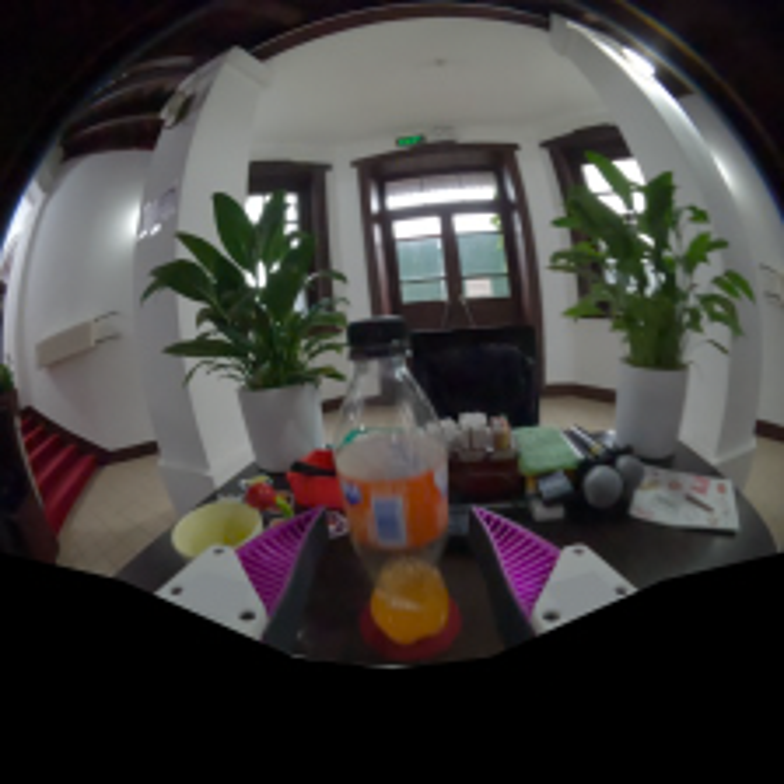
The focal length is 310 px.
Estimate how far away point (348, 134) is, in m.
2.621
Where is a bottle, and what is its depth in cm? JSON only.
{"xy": [390, 446], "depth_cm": 13.9}
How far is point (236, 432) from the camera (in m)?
1.277
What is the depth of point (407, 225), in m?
3.306
